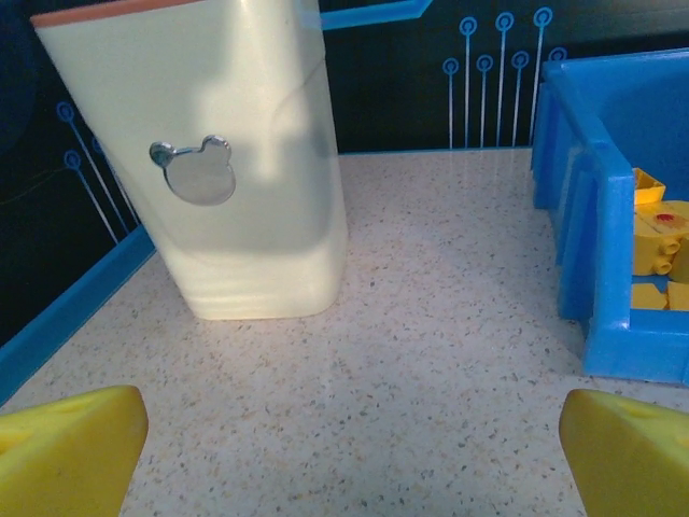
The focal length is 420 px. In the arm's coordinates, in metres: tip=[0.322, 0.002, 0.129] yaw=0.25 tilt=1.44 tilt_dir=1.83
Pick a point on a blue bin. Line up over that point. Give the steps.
Blue bin: pixel (614, 113)
Where the gripper would land: below the image
Gap right in the image ≈ 0.203 m
Gap up in the image ≈ 0.279 m
Image right, in the arm's axes = (cos(yaw), sin(yaw)) = (cos(0.25), sin(0.25)) = (0.969, 0.247)
Image up, in the arm's axes = (-sin(yaw), cos(yaw)) = (-0.247, 0.969)
Move = gap right × image right + gap up × image up = 0.203 × (0.969, 0.247) + 0.279 × (-0.247, 0.969) = (0.128, 0.320) m
Target = tip + move = (0.322, 0.002) + (0.128, 0.320) = (0.450, 0.322) m
Length of the move = √(0.128² + 0.320²) = 0.345 m
Already lined up (within 0.02 m)? 0.345 ≥ 0.02, so no
